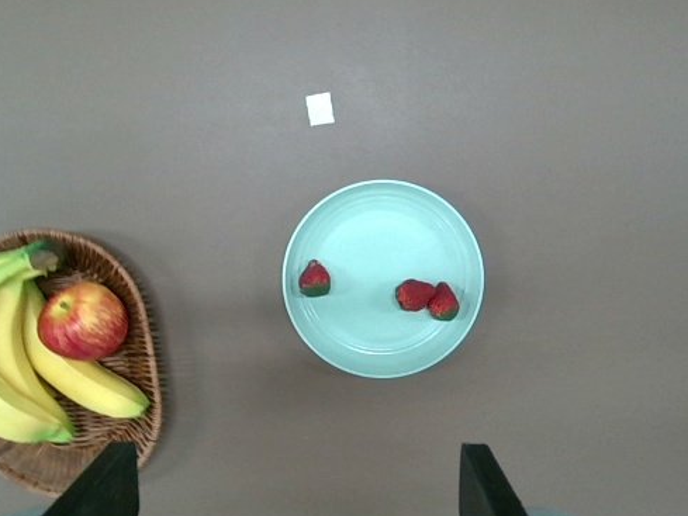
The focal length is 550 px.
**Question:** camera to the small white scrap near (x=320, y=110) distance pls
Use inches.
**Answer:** Around 21.1 in.

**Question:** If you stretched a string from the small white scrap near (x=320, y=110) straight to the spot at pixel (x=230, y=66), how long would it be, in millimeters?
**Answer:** It comes to 98 mm.

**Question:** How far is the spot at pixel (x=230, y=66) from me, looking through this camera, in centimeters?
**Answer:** Close to 53.1 cm.

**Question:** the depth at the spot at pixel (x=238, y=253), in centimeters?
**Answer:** About 55.7 cm from the camera.

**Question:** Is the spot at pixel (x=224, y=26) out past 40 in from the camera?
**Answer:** no

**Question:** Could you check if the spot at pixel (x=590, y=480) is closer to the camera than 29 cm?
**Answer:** no

